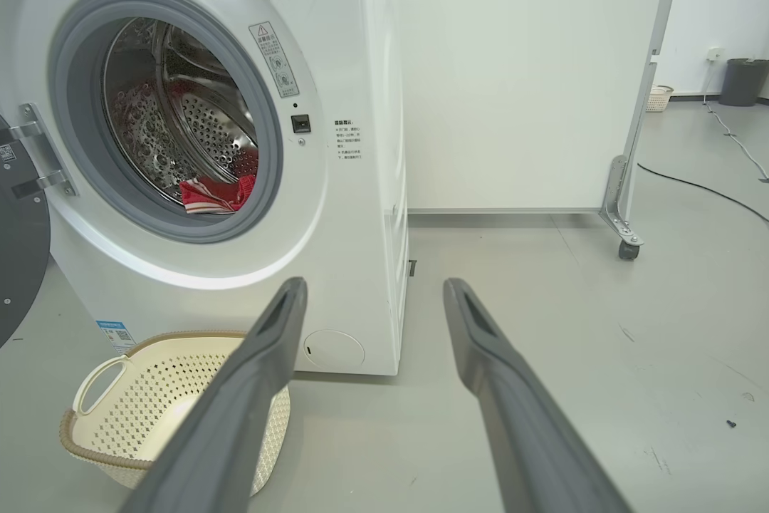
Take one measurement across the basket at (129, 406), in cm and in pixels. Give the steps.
Physical size ≈ 22.5 cm
Edges: (89, 462), (182, 333)
Apparent size = √((182 − 89)² + (462 − 333)²) = 159 px
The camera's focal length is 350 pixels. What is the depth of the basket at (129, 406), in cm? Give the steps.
Depth = focal length × physical size / apparent size = 350 × 22.5 / 159 = 49.5 cm
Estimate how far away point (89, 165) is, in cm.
48.9
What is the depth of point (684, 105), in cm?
219.7
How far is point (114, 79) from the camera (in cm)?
54.1
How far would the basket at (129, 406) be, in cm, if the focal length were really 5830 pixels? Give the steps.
Depth = focal length × physical size / apparent size = 5830 × 22.5 / 159 = 825.0 cm
